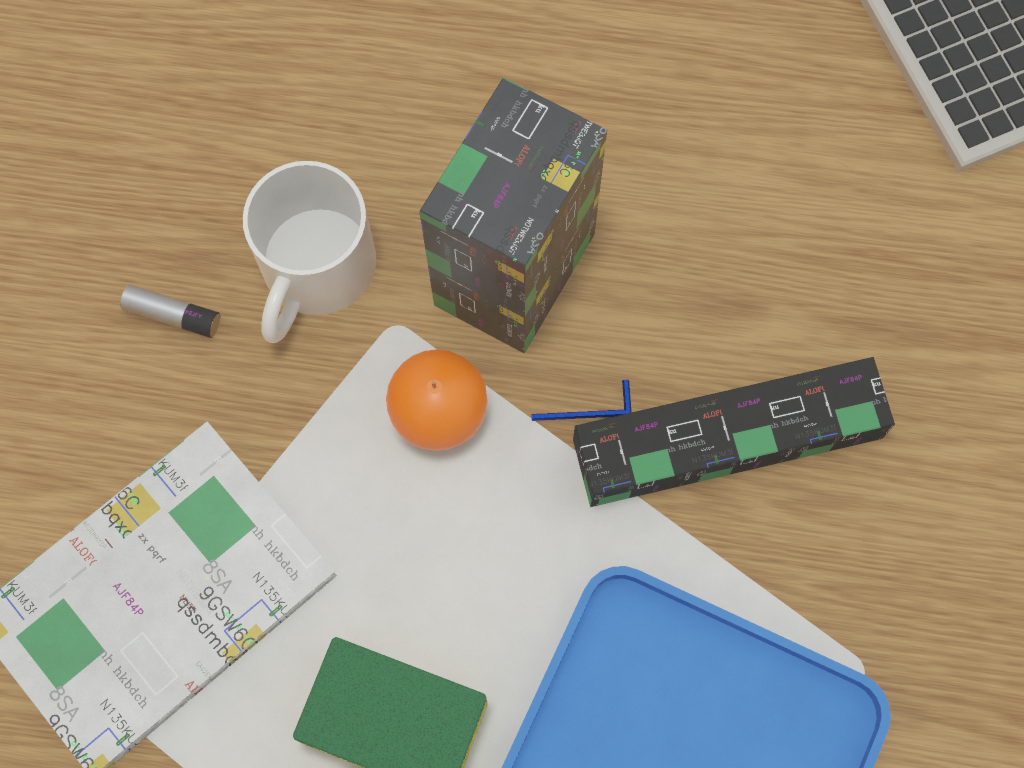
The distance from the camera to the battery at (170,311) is 104.2 cm.
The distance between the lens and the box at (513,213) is 90.2 cm.
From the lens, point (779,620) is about 99.8 cm away.
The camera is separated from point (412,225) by 107.8 cm.
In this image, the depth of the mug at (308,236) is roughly 107.2 cm.
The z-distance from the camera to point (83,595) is 98.9 cm.
